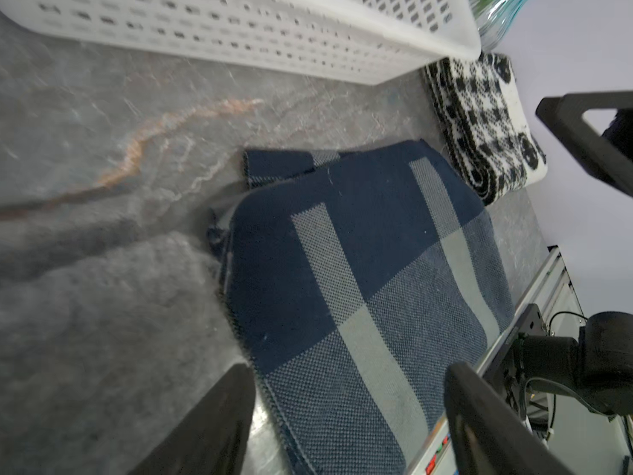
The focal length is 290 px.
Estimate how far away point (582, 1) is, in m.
0.458
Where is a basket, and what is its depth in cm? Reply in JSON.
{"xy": [354, 22], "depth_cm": 15.9}
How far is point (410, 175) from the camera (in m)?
0.293
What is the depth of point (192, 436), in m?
0.066
